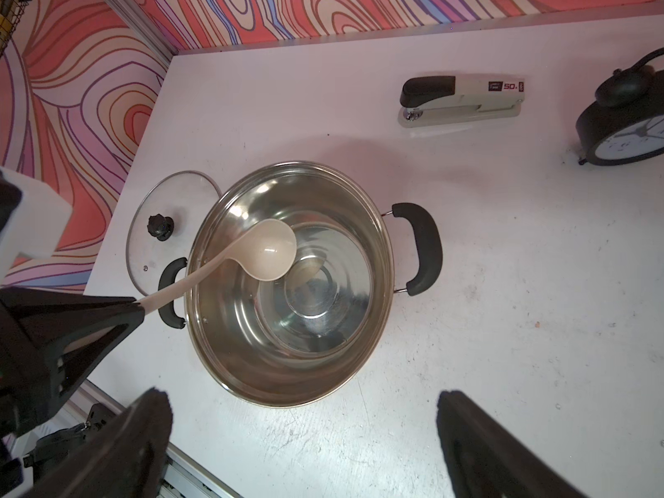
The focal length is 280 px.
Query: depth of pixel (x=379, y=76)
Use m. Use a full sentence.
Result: The range from the camera to pixel (x=379, y=76) is 0.477 m.
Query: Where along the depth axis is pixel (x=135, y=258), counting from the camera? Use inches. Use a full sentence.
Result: Measured from the camera, pixel (x=135, y=258) is 21.4 in away.
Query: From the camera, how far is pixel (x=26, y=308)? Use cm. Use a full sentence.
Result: The estimated depth of pixel (x=26, y=308) from the camera is 14.7 cm.
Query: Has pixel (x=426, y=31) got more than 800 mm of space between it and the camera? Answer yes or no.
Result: No.
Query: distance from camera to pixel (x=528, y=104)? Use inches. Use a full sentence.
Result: The range from the camera to pixel (x=528, y=104) is 15.6 in.
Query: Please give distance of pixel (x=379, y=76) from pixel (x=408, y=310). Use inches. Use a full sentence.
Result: The segment joining pixel (x=379, y=76) and pixel (x=408, y=310) has a length of 14.2 in.
